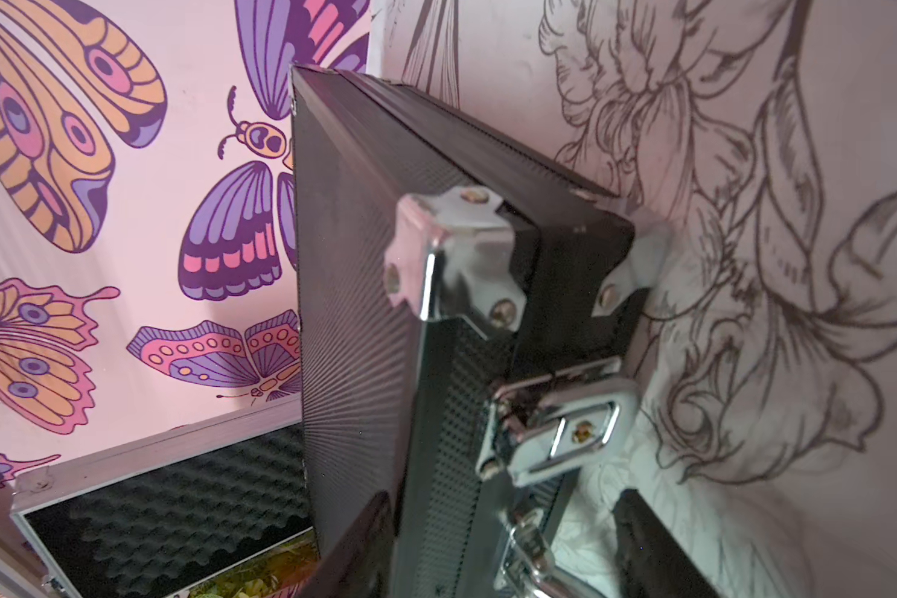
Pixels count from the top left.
> How long would the chrome latch at pixel [559, 422] be if I held it up to a ruler? [mm] Leave out the unit.
40
> Tell me the distance from the camera to the chrome latch at pixel [559, 422]. [mm] Leave out the unit.
91
